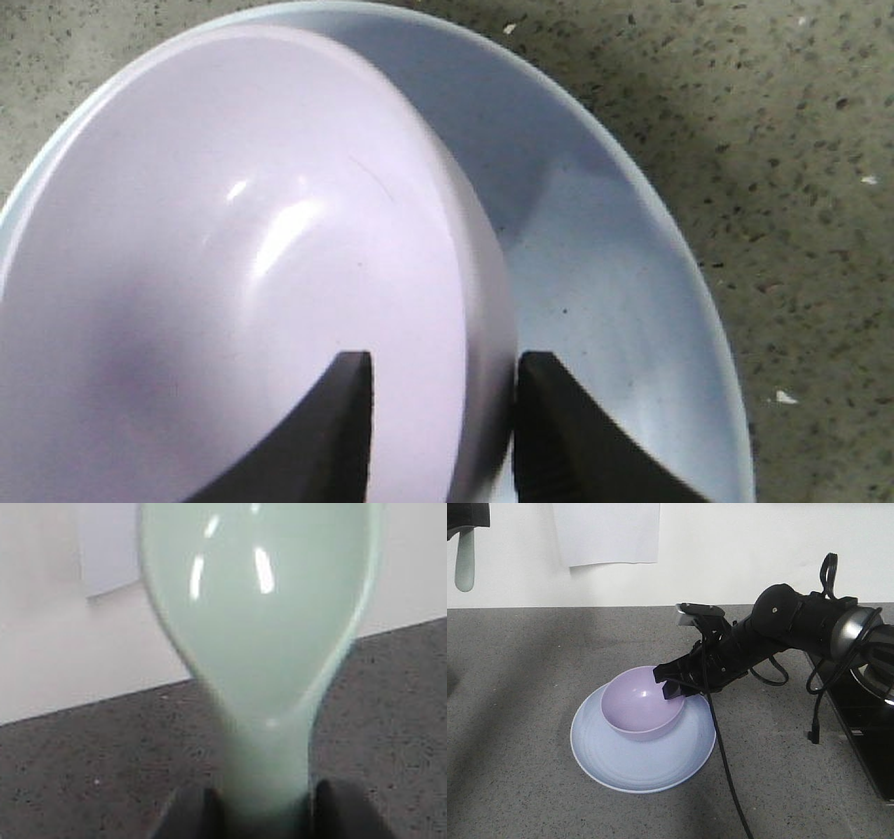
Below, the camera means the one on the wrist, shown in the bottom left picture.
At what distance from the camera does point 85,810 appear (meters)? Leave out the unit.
0.512
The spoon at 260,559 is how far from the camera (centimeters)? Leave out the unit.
11.2
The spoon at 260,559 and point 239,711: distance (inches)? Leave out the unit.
0.8
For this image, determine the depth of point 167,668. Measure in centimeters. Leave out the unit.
57.6
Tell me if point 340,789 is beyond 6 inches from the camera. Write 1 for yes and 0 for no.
0
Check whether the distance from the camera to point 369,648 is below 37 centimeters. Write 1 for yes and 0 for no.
0
